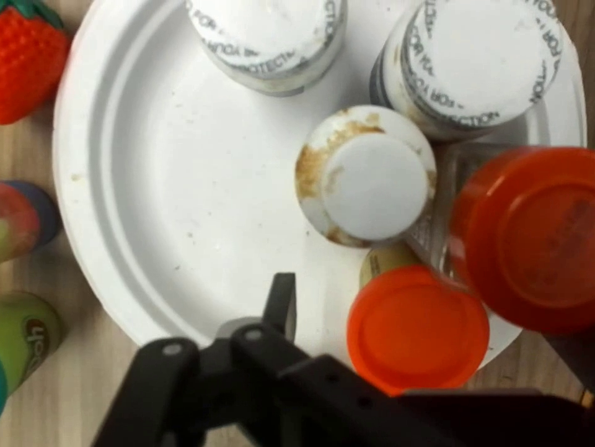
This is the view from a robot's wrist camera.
Prompt: Given pixel (x=267, y=166) and pixel (x=273, y=353), return the one closer to the camera. Return JSON.
Response: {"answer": "pixel (x=273, y=353)"}

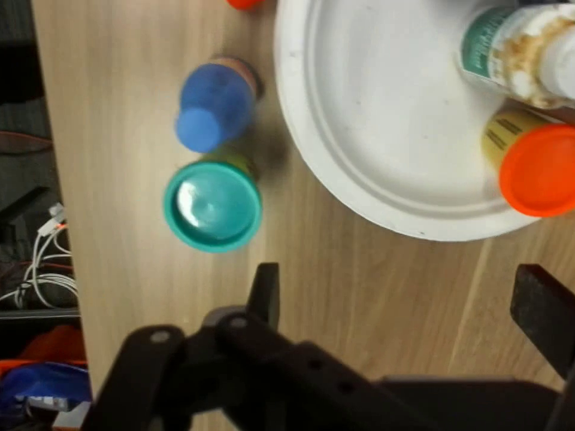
Prompt: Given pixel (x=447, y=36) and pixel (x=462, y=205), return the one closer to the camera. Return JSON.
Response: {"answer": "pixel (x=447, y=36)"}

